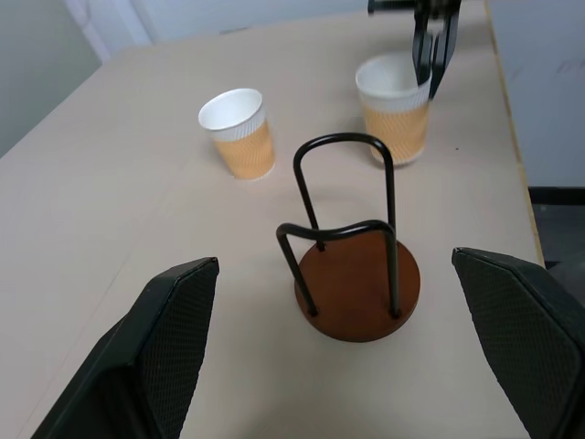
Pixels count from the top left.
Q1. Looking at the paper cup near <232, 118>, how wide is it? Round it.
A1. about 0.06 m

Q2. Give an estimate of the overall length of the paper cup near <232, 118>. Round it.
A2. about 0.09 m

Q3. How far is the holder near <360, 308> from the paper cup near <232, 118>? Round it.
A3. about 0.24 m

